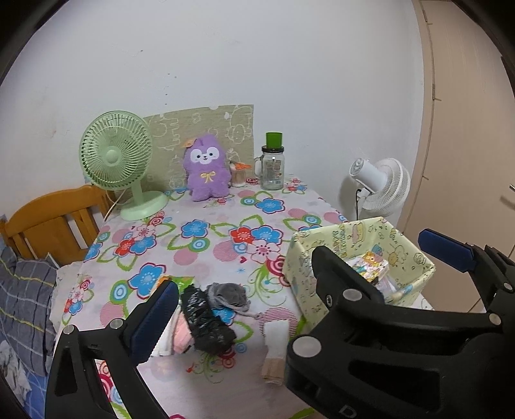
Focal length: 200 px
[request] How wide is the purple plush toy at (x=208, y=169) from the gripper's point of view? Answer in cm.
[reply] about 13.8 cm
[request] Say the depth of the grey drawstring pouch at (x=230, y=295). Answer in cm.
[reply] about 25.8 cm
